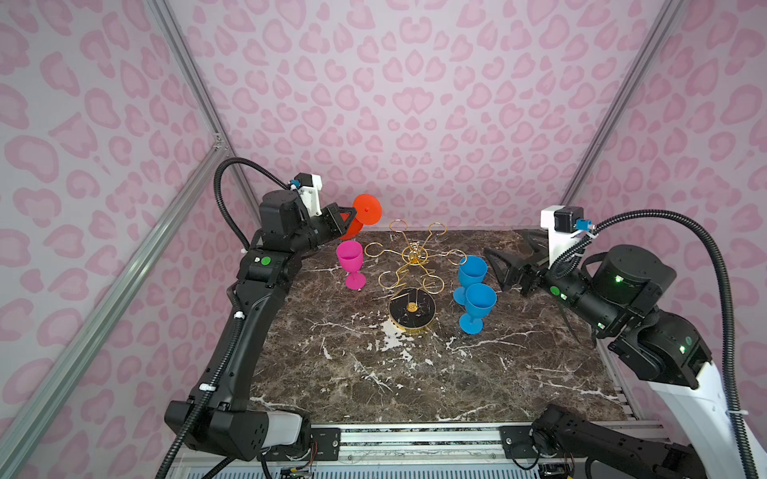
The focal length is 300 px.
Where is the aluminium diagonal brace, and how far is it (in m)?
(101, 311), 0.552 m
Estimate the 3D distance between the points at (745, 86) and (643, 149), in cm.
23.4
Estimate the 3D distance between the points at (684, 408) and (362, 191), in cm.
99.5
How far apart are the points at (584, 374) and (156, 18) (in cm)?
142.8
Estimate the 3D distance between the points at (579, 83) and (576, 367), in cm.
81.8
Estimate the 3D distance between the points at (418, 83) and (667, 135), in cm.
65.3
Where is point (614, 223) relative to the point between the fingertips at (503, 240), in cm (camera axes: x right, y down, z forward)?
9.1, -1.5, -14.8
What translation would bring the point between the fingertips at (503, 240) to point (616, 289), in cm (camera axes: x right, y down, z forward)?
7.3, 6.8, -17.5
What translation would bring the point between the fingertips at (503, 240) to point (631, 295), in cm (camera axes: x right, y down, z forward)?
8.9, 7.5, -17.8
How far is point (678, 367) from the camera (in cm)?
34.7
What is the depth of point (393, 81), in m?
0.85
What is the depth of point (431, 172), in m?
1.06
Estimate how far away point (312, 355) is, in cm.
90.3
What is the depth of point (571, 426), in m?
0.62
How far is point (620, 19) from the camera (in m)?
0.74
